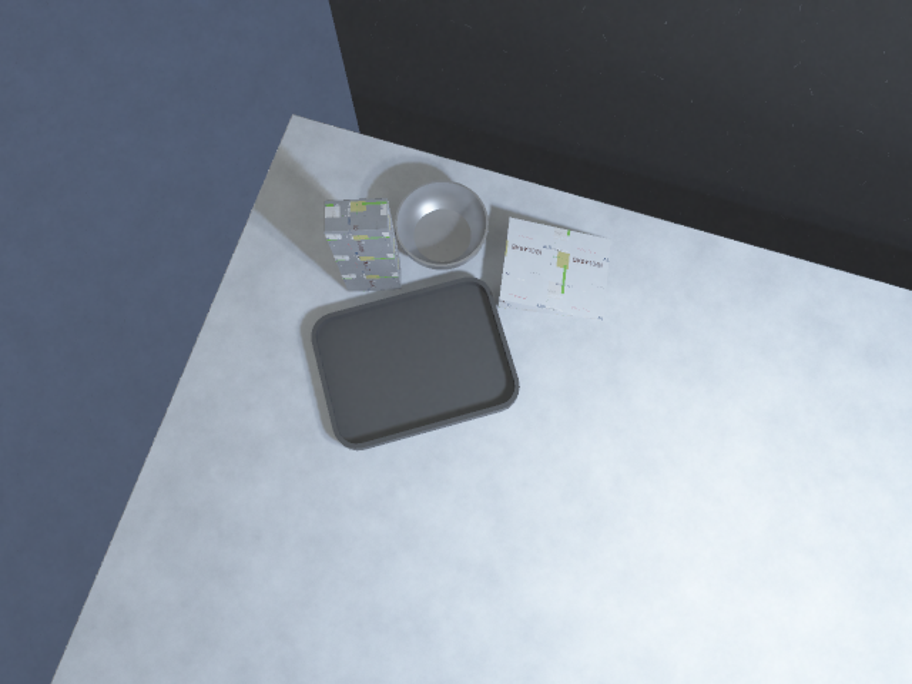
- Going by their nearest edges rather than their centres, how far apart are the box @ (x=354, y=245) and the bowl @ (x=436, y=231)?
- 0.7 centimetres
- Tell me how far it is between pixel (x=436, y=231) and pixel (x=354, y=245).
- 20.6 centimetres
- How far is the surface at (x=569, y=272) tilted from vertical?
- 77 degrees
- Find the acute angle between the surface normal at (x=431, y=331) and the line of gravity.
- 0 degrees
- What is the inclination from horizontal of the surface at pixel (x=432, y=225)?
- 0 degrees
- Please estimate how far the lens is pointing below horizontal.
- 74 degrees
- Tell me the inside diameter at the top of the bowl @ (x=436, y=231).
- 12.4 centimetres
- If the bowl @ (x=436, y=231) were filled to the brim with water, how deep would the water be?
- 4.3 centimetres
